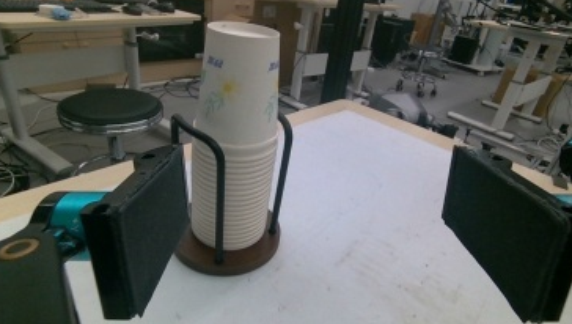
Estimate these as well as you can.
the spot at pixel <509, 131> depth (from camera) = 2.559 m
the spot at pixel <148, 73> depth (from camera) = 2.542 m
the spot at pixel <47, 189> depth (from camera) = 0.388 m
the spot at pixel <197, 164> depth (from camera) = 0.278 m
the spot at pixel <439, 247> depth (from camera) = 0.367 m
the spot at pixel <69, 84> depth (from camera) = 2.210 m
